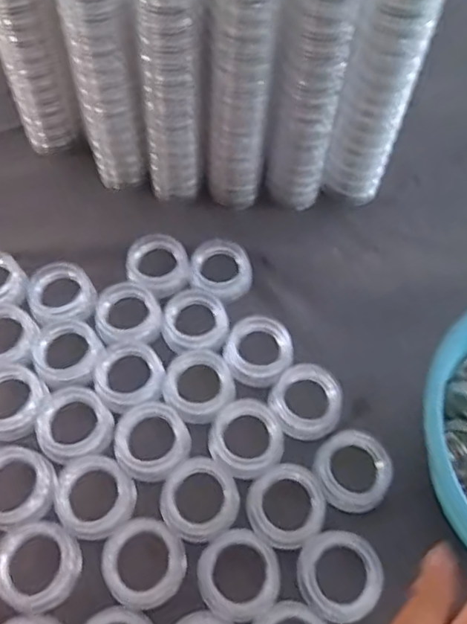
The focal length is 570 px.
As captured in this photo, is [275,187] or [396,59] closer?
[396,59]

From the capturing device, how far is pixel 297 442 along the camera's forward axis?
56.9 centimetres

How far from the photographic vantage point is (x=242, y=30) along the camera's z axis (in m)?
0.49

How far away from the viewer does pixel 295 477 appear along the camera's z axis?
525 millimetres

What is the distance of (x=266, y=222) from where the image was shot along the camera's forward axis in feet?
2.32

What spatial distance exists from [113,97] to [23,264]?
0.711 ft

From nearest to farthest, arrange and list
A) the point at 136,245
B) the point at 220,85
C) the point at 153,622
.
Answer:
the point at 153,622 → the point at 220,85 → the point at 136,245

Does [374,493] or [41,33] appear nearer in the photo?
[374,493]

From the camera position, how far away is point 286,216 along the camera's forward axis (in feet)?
2.31

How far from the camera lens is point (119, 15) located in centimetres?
50.2

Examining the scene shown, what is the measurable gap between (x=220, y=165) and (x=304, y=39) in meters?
0.18

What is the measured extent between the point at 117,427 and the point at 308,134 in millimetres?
352

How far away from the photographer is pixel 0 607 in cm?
48.7

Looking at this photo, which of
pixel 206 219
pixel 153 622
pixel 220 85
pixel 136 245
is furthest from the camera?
pixel 206 219

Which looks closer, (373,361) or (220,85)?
(220,85)

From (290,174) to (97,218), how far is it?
0.24 m

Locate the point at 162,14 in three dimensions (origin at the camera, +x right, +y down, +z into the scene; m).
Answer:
(-0.061, -0.256, 0.482)

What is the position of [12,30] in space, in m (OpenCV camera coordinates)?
(-0.229, -0.293, 0.579)

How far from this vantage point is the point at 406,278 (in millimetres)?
663

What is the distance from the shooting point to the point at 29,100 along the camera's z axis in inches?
25.99

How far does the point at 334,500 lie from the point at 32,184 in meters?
0.50

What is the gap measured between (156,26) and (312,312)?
14.22 inches

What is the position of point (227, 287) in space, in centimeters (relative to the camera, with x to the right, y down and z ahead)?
(-0.6, -2.7, 61.9)
